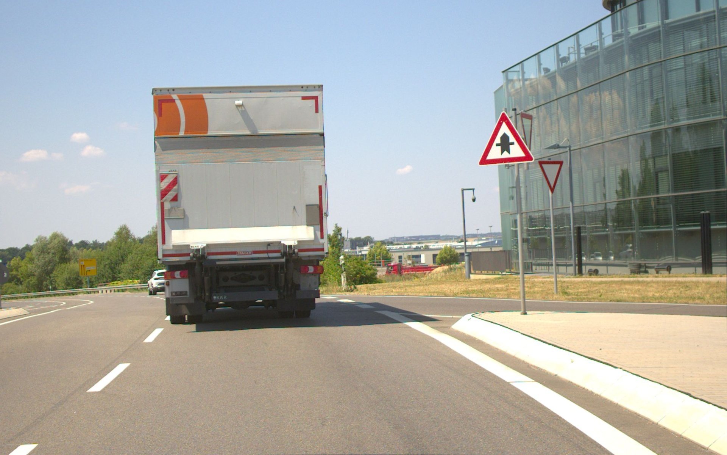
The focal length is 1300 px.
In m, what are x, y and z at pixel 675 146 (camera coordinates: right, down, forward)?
(10.46, -2.51, 43.13)

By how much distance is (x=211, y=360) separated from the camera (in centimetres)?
1509

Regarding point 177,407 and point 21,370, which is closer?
point 177,407

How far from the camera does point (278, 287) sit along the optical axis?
1932cm

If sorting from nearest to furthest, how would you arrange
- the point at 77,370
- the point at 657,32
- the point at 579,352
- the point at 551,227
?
the point at 579,352, the point at 77,370, the point at 657,32, the point at 551,227

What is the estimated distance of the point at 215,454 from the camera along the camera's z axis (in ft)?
28.2

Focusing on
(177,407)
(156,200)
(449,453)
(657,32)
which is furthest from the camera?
(657,32)

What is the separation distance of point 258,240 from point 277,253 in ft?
1.25

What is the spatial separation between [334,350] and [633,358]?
434 centimetres

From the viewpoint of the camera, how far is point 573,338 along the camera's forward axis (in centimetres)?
1481

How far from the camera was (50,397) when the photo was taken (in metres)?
11.9

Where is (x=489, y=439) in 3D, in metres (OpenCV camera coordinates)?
(0.88, 1.47, 8.90)

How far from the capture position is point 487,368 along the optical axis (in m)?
13.2

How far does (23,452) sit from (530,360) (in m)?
6.54

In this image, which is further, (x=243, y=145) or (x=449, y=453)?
(x=243, y=145)

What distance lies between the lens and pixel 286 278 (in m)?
19.5

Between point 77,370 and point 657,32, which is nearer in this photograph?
point 77,370

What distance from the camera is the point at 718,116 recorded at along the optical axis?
40949mm

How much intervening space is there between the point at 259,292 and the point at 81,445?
10.5 m

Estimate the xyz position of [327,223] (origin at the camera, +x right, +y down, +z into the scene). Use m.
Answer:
(-0.49, 0.01, 18.92)

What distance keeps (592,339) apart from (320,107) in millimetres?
6134

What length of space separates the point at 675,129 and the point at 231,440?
115 feet

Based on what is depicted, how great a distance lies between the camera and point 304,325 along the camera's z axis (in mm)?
20466
